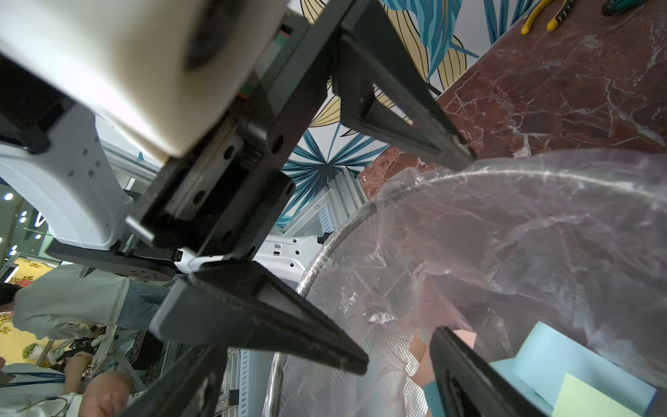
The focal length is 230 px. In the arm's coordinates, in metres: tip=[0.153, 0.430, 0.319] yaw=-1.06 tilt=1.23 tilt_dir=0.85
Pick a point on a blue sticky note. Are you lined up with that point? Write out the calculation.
Blue sticky note: at (550, 357)
Spot straight below the gripper: (329, 338)
Offset right in the image ≈ 0.053 m
Offset up in the image ≈ 0.006 m (measured in the arm's xy plane; from this camera angle, the point appears below the landing spot)
Image right, in the arm's axes = (cos(yaw), sin(yaw)) = (cos(-1.06), sin(-1.06)) = (0.489, -0.872)
Image up, in the arm's axes = (-sin(yaw), cos(yaw)) = (0.872, 0.489)
Move = offset right · image right + offset up · image up = 0.053 · (0.489, -0.872) + 0.006 · (0.872, 0.489) = (0.031, -0.043) m
Target = tip + move = (0.153, 0.430) + (0.031, -0.043) = (0.184, 0.387) m
Length of the move = √(0.031² + (-0.043)²) = 0.053 m
Lined up (within 0.02 m)? 0.053 ≥ 0.02, so no
